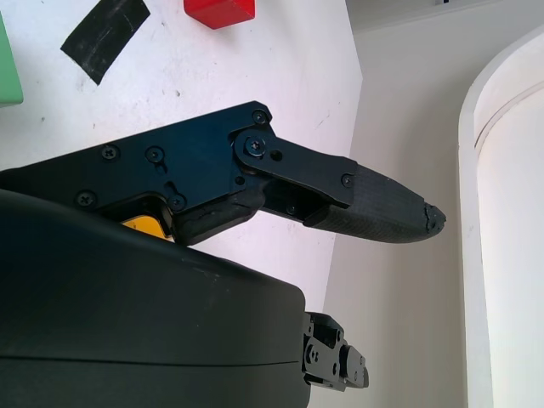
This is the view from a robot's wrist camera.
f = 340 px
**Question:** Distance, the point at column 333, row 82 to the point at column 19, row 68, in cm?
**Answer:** approx 64.3 cm

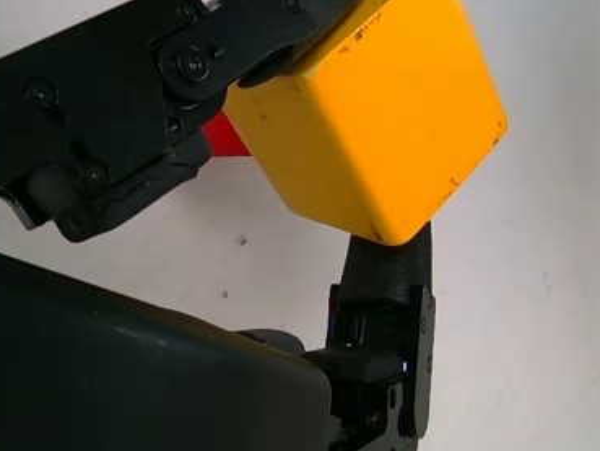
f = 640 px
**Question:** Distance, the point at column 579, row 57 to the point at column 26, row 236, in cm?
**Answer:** approx 31.0 cm

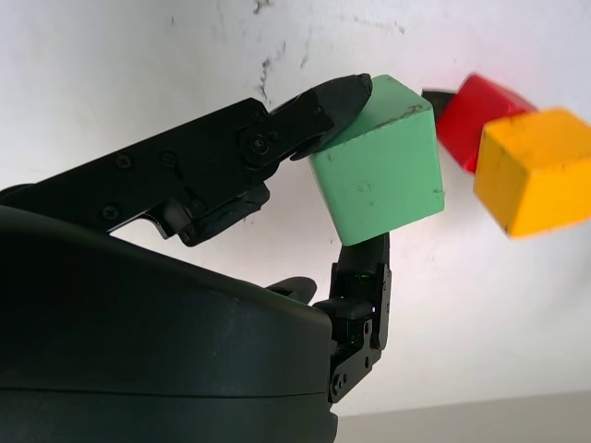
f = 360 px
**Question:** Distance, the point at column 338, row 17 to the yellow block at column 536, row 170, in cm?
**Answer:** approx 13.1 cm

